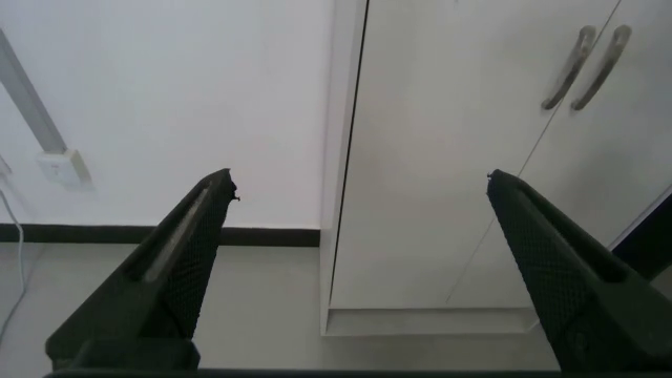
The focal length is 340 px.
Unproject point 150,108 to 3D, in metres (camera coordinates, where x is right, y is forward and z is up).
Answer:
(-0.347, 0.651, 0.161)

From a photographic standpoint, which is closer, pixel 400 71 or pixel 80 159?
pixel 400 71

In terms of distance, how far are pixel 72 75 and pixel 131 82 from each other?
9.8 centimetres

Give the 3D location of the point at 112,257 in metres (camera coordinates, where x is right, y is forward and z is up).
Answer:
(-0.546, 0.846, -0.163)

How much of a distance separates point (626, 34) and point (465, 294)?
49.9 centimetres

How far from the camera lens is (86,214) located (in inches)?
32.00

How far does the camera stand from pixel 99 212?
2.658 ft

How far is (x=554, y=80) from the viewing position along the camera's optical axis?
1.215 feet

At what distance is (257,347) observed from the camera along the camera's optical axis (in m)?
0.745

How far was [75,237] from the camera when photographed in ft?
2.787

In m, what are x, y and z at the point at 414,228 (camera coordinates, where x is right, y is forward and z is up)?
(0.125, 0.520, -0.055)

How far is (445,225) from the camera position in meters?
0.523

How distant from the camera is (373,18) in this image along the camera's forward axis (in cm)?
31.0

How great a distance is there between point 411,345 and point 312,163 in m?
0.476

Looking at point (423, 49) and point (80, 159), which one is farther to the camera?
point (80, 159)

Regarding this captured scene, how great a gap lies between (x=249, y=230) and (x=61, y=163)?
0.414 meters

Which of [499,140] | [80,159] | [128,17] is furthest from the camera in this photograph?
[80,159]

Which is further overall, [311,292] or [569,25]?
[311,292]

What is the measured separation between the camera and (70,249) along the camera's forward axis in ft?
2.802

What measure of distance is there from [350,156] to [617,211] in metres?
0.440

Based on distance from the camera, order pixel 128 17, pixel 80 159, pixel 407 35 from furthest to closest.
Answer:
pixel 80 159, pixel 128 17, pixel 407 35

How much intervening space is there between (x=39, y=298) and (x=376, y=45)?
0.917m

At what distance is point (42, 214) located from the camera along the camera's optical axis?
0.806 metres
